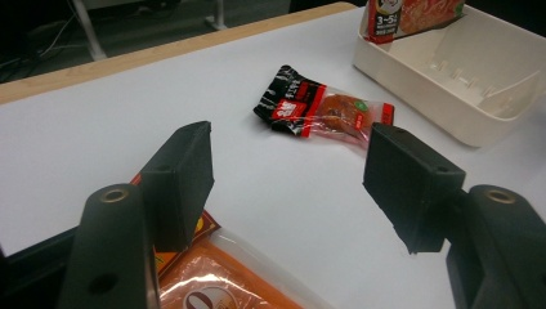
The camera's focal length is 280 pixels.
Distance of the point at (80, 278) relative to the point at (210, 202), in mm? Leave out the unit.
202
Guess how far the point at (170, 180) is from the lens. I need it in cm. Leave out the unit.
7
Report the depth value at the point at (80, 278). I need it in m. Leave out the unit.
0.05
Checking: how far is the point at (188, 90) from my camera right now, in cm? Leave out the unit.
35
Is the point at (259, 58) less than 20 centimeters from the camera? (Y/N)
N
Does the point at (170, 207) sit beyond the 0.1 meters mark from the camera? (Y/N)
N
